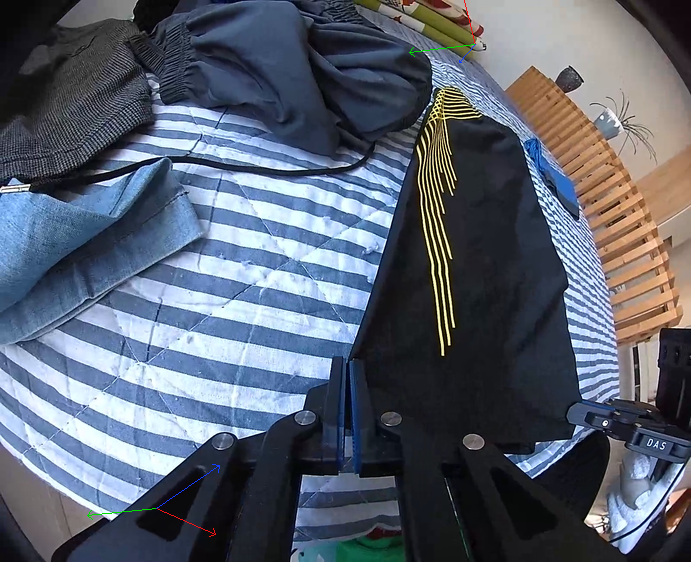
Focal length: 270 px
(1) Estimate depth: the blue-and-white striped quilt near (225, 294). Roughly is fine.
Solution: 5 inches
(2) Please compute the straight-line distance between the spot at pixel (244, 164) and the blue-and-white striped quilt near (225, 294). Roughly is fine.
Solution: 4 inches
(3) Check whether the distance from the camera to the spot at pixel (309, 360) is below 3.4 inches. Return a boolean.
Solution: False
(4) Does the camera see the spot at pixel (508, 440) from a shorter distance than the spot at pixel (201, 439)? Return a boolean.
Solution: False
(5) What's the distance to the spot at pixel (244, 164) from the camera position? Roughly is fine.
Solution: 7 inches
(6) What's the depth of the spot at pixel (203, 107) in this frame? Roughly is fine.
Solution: 7 inches
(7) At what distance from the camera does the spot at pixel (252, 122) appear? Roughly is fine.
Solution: 7 inches
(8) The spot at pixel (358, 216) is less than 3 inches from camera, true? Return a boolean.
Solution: False
